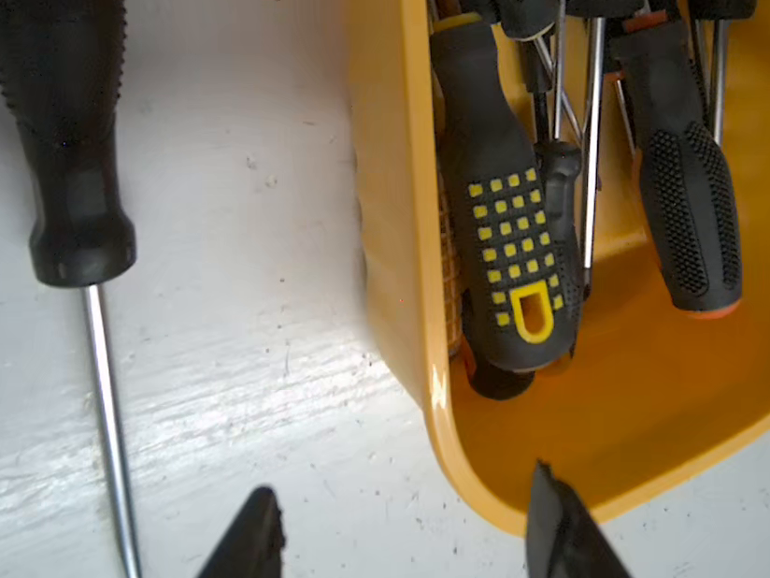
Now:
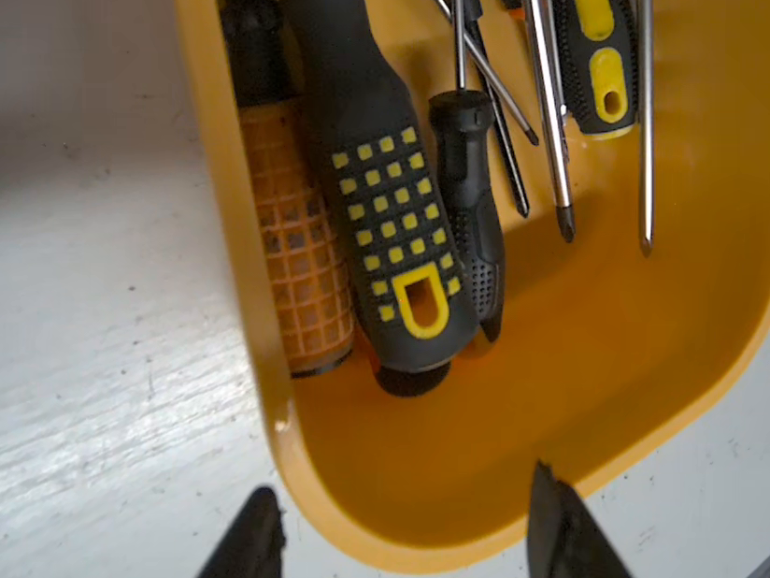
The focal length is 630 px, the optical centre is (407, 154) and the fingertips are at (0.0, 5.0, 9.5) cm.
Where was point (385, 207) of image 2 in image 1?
[508, 231]
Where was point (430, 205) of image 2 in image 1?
[543, 233]
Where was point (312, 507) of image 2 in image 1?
[458, 476]
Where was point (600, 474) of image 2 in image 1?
[635, 494]
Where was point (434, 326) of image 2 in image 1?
[540, 334]
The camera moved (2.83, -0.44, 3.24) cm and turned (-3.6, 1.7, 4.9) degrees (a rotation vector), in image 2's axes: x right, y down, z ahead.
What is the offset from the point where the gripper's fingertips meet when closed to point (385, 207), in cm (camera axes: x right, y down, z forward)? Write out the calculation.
Same point in image 1: (508, 231)
Lens distortion: small
Without the rotation = (508, 231) rotated by (3.6, -1.7, -4.9) degrees = (493, 183)
Shift in x = 493 - 385 = 108 px
Pixels from centre = 493 - 407 = 86 px
Depth = (focal length * move right - pixels from centre * move ahead) / shift = (630 * 2.83 - 86 * 3.24) / 108 = (1782.9 - 278.64) / 108 = 1504.26 / 108 = 13.9 cm
Right of the camera = (x - centre x) * depth / focal length = (385 - 407) * 13.9 / 630 = -0.5 cm
Down from the camera = (y - centre y) * depth / focal length = (207 - 154) * 13.9 / 630 = 1.2 cm
Offset = (right, down, depth) - fingertips = (-0.5, 1.2, 13.9) - (0.0, 5.0, 9.5) = (-0.5, -3.8, 4.4) cm
Between the fingers? no
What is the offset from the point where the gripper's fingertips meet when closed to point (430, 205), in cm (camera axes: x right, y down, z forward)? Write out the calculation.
Same point in image 1: (543, 233)
Lens distortion: small
Without the rotation = (543, 233) rotated by (3.6, -1.7, -4.9) degrees = (527, 182)
Shift in x = 527 - 430 = 97 px
Pixels from centre = 527 - 407 = 120 px
Depth = (focal length * move right - pixels from centre * move ahead) / shift = (630 * 2.83 - 120 * 3.24) / 97 = (1782.9 - 388.8) / 97 = 1394.1 / 97 = 14.4 cm
Right of the camera = (x - centre x) * depth / focal length = (430 - 407) * 14.4 / 630 = 0.5 cm
Down from the camera = (y - centre y) * depth / focal length = (205 - 154) * 14.4 / 630 = 1.2 cm
Offset = (right, down, depth) - fingertips = (0.5, 1.2, 14.4) - (0.0, 5.0, 9.5) = (0.5, -3.8, 4.9) cm
Between the fingers? no
